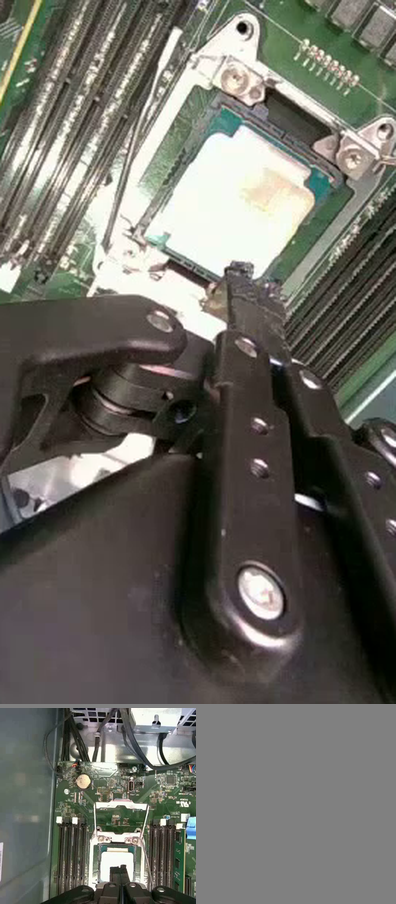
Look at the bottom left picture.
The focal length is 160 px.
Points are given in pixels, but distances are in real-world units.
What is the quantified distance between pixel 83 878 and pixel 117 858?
0.06 metres

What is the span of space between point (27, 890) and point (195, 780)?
9.79 inches

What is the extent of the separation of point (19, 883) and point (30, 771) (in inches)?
4.37

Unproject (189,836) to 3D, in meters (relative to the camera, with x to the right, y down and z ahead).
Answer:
(0.125, 0.042, 0.211)

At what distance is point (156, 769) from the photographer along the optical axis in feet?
0.65

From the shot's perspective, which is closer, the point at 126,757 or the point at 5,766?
the point at 5,766

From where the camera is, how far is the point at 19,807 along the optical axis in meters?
0.15

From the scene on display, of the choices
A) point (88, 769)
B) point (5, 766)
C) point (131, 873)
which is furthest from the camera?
point (88, 769)

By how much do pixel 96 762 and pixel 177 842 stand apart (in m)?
0.15

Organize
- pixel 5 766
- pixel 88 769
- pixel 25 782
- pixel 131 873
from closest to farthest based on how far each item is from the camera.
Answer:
pixel 5 766 < pixel 25 782 < pixel 131 873 < pixel 88 769

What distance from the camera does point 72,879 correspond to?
0.22 metres

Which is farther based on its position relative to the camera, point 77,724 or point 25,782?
point 77,724

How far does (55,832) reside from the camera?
22.6cm

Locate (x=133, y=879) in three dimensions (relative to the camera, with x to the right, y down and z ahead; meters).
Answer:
(0.046, 0.097, 0.208)

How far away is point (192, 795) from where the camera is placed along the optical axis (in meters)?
0.22

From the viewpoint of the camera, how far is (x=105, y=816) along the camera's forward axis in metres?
0.22

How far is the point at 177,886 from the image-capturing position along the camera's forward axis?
202 mm

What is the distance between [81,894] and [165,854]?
15.4 cm

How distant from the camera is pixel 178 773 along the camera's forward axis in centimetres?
21.7

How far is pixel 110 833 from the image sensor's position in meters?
0.21

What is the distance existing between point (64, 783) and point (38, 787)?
0.147 ft

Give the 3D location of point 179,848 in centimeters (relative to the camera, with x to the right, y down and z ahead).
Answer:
(10.4, 5.4, 19.8)

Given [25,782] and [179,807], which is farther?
[179,807]
